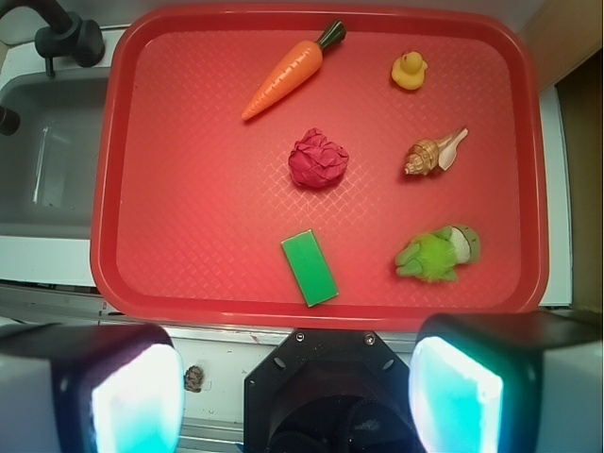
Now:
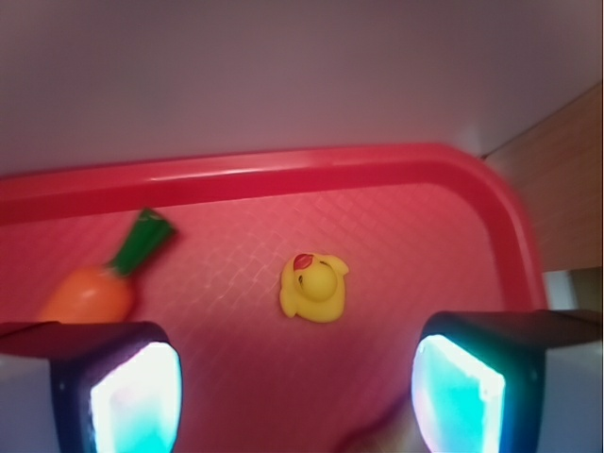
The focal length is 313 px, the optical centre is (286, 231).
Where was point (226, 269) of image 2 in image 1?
[358, 71]
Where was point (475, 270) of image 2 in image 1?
[501, 100]
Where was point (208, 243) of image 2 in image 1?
[350, 57]
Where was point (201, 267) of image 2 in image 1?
[345, 68]
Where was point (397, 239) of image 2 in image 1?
[456, 74]
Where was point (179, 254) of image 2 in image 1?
[335, 60]
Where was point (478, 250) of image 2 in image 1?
[505, 90]
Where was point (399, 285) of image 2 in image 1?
[453, 97]
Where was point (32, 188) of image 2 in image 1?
[266, 17]
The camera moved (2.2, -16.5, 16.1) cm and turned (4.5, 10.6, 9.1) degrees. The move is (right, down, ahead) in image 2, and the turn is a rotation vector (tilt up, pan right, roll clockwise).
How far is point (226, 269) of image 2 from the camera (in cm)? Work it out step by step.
Match in image 1: (358, 71)
Lens distortion: small
With the camera's turn undone = (358, 71) rotated by (-4.5, -10.6, -9.1) degrees = (275, 99)
Parallax in y = 99 - 269 = -170 px
Pixels from centre = 99 - 231 = -132 px
Depth = (focal length · move down - pixels from centre · move ahead) / parallax = (313 · (-16.5) - (-132) · 16.1) / (-170) = (-5164.5 - (-2125.2)) / (-170) = -3039.3 / (-170) = 17.9 cm
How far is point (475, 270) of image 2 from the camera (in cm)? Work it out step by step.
Match in image 1: (501, 100)
Lens distortion: too large to triangulate
Depth by eye ≈ 19.2 cm
